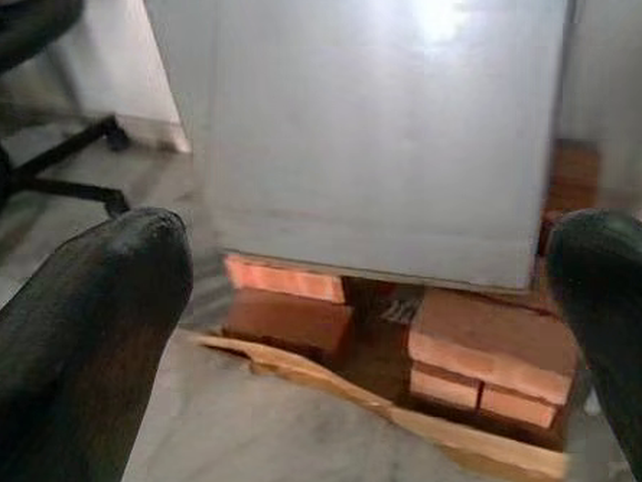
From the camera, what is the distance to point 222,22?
0.60 m

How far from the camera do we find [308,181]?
0.72m

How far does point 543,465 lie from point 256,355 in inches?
16.99

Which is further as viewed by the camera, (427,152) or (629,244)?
(427,152)

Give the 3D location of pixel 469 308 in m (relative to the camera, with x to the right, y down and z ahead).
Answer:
(0.195, 0.088, 0.773)

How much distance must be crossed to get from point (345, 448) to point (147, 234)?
826 millimetres

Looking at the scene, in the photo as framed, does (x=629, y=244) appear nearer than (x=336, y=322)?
Yes

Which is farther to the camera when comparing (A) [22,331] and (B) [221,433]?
(B) [221,433]

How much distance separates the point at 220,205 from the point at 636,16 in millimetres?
667

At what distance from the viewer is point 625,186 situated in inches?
40.29

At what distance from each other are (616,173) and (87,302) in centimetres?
109.3

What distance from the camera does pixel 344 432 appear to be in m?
0.87

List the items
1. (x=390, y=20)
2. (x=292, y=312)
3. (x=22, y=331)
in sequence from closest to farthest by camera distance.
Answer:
(x=22, y=331) → (x=390, y=20) → (x=292, y=312)

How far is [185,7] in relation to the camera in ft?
1.97

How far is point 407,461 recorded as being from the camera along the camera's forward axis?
833 mm

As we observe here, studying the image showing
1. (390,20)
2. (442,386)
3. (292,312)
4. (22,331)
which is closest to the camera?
(22,331)

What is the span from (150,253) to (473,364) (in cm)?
70.9

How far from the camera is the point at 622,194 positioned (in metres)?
1.03

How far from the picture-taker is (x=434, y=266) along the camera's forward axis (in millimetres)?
757

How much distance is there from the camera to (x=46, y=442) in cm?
6.2

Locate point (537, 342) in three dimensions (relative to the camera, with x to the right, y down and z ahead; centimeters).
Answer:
(26.6, 12.5, 72.4)

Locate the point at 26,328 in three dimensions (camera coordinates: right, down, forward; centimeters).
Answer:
(-3.2, 1.0, 6.6)

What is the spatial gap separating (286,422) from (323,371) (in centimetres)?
10.4
